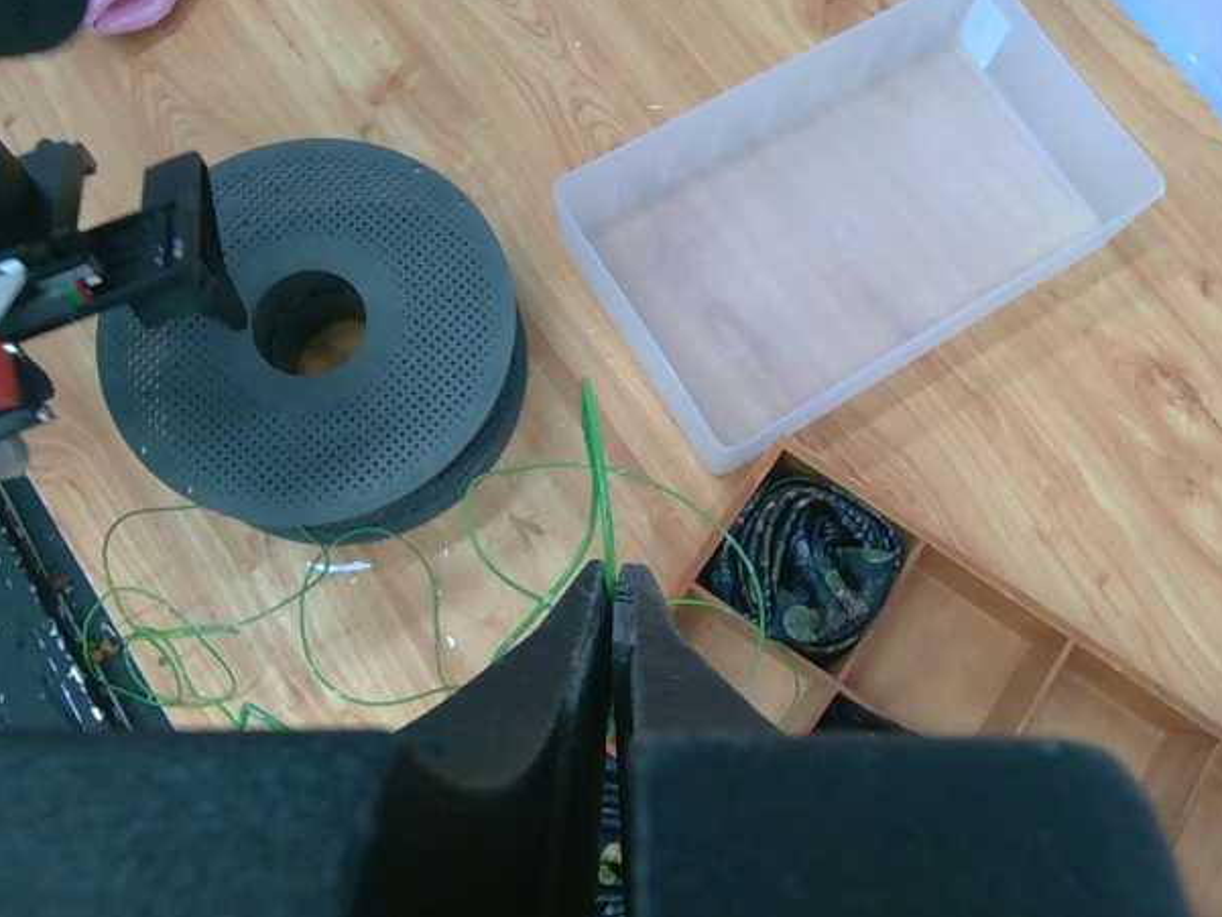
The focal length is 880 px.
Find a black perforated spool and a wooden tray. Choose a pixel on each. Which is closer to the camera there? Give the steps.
Black perforated spool: pixel (318, 456), depth ≈ 40.9 cm
Wooden tray: pixel (970, 663), depth ≈ 45.9 cm
Compare the depths: 40.9 < 45.9
Closer: black perforated spool
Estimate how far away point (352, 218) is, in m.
0.434
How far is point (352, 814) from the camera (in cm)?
3.2
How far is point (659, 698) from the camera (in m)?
0.088
